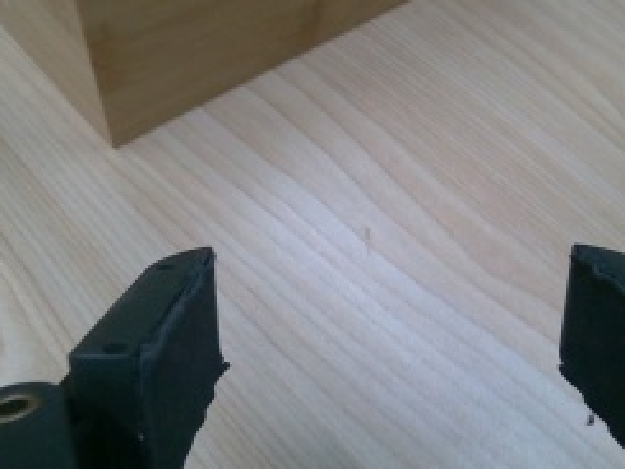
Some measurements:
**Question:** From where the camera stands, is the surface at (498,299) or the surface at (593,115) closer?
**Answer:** The surface at (498,299).

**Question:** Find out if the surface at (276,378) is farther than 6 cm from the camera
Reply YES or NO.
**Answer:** YES

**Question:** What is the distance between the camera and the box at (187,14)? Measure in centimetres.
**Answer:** About 16.1 cm from the camera.

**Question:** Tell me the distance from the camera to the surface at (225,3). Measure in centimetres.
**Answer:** I'd estimate 16.9 cm.

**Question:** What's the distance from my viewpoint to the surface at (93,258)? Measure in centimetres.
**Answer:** Roughly 16.1 cm from the viewpoint.

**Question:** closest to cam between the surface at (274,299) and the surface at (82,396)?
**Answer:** That's the surface at (82,396).

